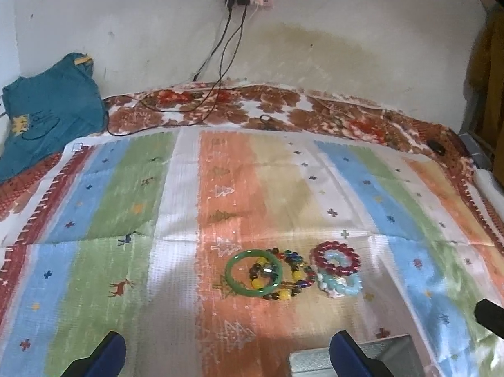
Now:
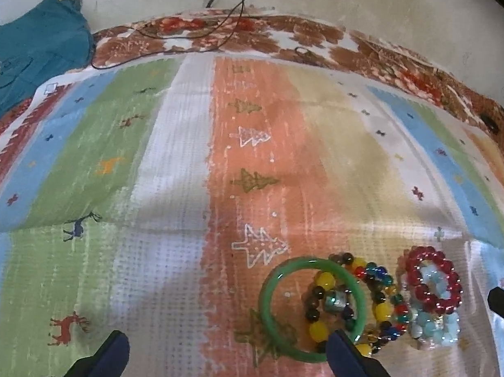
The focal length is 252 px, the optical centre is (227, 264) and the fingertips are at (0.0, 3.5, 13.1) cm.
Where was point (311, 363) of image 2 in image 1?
[253, 298]
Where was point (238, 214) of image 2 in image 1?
[214, 232]
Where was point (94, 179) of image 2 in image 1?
[130, 215]
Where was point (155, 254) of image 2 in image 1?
[171, 251]
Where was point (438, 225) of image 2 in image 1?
[345, 229]
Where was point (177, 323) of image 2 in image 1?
[183, 280]
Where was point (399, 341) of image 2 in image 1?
[310, 291]
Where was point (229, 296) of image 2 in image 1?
[209, 269]
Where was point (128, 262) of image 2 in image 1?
[157, 254]
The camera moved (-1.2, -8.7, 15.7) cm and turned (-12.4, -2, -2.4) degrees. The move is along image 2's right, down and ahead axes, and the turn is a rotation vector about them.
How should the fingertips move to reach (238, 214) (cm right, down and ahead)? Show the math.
Match in image 1: (214, 232)
Lens distortion: small
With the camera's turn undone = (214, 232) rotated by (12.4, 2, 2.4) degrees = (225, 174)
Shift in y = 174 − 214 = -40 px
Pixels from centre = 174 − 264 = -90 px
Depth = (focal length × move down − pixels from centre × move ahead) / shift = (252 × (-8.7) − (-90) × 15.7) / (-40) = (-2192.4 − (-1413)) / (-40) = -779.4 / (-40) = 19.5 cm
Right of the camera = (x − centre x) × depth / focal length = (238 − 227) × 19.5 / 252 = 0.9 cm
Down from the camera = (y − centre y) × depth / focal length = (214 − 264) × 19.5 / 252 = -3.9 cm
Offset = (right, down, depth) − fingertips = (0.9, -3.9, 19.5) − (0.0, 3.5, 13.1) = (0.9, -7.4, 6.4) cm
Is that point where the fingertips would close? no
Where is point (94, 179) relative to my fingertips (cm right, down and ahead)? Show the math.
Match in image 1: (130, 215)
Lens distortion: too large to triangulate
Estimated depth ≈ 20.6 cm
Right of the camera ≈ -12.8 cm
Down from the camera ≈ -8.1 cm
Offset = (right, down, depth) − fingertips = (-12.8, -8.1, 20.6) − (0.0, 3.5, 13.1) = (-12.8, -11.6, 7.5) cm
Is that point where the fingertips would close? no
